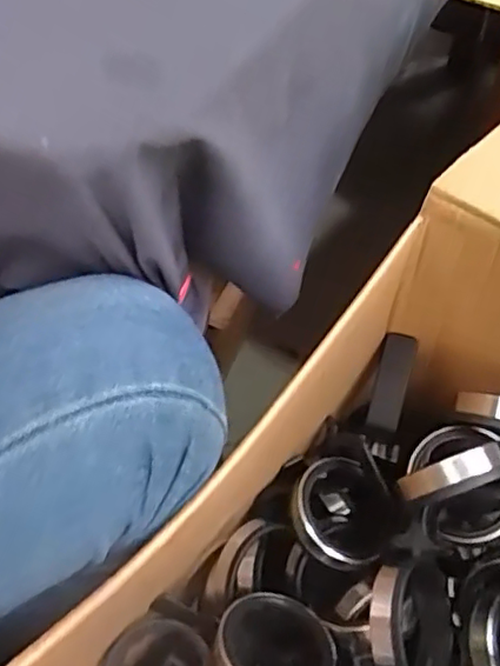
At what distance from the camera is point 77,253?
0.30 metres

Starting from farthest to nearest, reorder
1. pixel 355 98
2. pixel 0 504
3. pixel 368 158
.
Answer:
pixel 368 158 → pixel 355 98 → pixel 0 504

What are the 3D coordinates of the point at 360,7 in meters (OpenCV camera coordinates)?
(0.067, -0.197, 0.388)

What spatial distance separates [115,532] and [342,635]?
0.21 meters

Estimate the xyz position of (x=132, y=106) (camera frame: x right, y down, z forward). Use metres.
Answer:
(-0.047, -0.091, 0.260)

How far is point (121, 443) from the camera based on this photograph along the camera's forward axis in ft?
0.85

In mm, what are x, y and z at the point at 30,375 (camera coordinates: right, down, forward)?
(-83, 16, 251)

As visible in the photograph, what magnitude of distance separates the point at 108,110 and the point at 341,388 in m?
0.30

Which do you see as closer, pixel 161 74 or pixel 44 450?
pixel 44 450

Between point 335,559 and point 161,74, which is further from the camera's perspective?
point 335,559

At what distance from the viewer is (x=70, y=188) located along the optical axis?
255mm

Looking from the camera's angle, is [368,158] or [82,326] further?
[368,158]

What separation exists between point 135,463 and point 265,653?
231 millimetres

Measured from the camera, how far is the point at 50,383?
0.821 ft

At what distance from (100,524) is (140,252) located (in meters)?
0.12

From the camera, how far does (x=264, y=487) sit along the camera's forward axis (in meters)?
0.50

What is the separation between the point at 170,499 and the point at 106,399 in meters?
0.06

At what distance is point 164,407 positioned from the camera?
0.27 m

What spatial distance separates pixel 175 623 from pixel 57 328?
0.941ft

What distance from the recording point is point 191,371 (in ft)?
0.93

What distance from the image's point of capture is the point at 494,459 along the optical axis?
1.232 ft

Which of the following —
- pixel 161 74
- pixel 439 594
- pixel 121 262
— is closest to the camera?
pixel 161 74

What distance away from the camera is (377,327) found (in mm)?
473
